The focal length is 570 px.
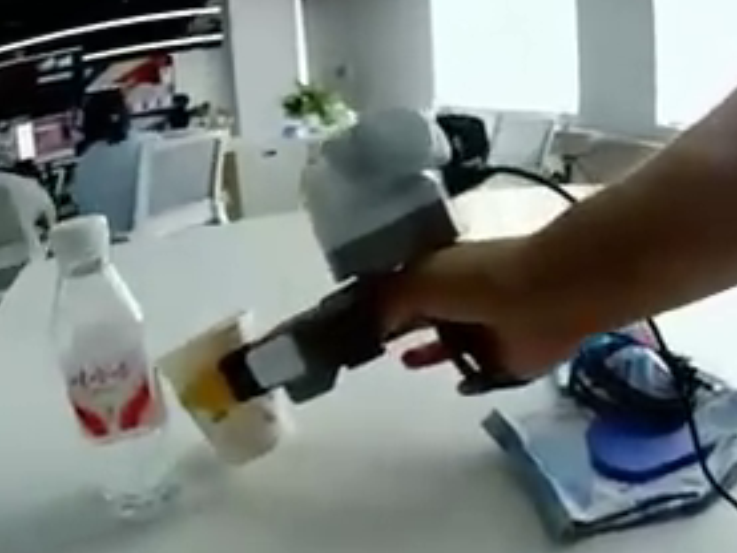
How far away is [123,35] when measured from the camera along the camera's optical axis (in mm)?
5624

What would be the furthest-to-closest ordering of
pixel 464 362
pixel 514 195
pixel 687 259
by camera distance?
pixel 514 195
pixel 464 362
pixel 687 259

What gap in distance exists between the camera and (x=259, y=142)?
3.268 m

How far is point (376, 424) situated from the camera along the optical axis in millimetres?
391

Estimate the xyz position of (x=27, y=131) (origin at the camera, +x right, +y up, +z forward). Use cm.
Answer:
(-200.8, 95.8, 287.9)

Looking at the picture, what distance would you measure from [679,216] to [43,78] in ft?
11.624

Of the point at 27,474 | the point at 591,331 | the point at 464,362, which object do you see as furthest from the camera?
the point at 27,474

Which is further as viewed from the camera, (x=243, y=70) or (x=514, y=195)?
(x=243, y=70)

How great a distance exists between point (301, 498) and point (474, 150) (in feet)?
7.994

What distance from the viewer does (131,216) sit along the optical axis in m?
2.058

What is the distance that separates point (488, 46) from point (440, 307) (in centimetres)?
428.8

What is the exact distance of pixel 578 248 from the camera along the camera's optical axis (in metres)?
0.220

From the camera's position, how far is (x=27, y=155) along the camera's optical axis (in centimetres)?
293.2

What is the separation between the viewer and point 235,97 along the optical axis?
17.588 ft

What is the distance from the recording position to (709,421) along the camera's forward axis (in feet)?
1.146

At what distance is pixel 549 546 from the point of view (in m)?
0.267

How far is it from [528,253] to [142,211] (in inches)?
80.36

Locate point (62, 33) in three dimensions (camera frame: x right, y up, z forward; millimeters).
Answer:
(-3315, 2891, 5249)

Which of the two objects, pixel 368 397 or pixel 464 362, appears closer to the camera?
pixel 464 362

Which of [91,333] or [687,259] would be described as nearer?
[687,259]

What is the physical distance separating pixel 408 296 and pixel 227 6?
584.9cm

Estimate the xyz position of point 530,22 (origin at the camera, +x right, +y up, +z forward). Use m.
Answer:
(1.142, 1.816, 3.576)

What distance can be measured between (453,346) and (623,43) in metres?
3.208
